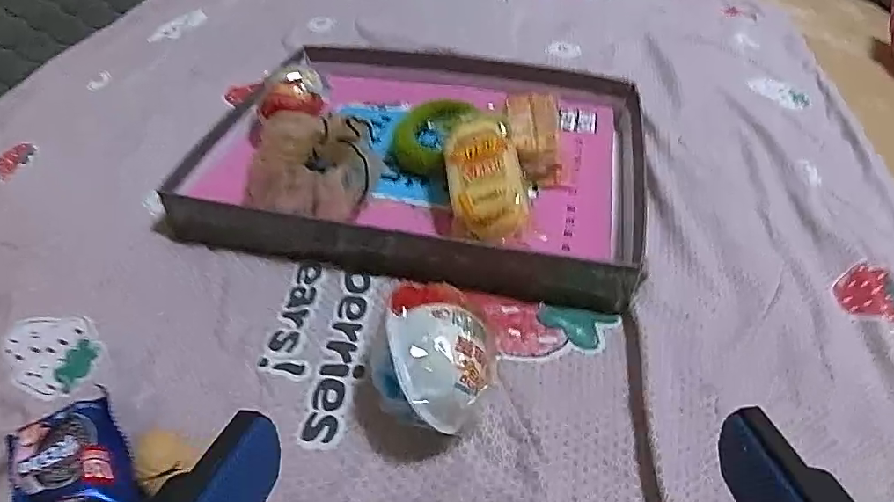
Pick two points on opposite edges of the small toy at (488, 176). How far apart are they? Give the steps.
Actual span: about 4.3 cm
Opposite edges: (449, 188), (520, 167)
Span in pixels = sqrt((520 - 449)^2 + (188 - 167)^2) = 74 px
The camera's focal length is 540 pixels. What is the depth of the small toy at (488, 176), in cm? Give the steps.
Depth = focal length * actual span / span in pixels = 540 * 4.3 / 74 = 31.4 cm
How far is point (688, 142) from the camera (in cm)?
41.9
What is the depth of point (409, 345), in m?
0.203
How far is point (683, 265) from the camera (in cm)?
31.5
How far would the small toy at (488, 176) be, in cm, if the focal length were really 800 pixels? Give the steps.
Depth = focal length * actual span / span in pixels = 800 * 4.3 / 74 = 46.5 cm
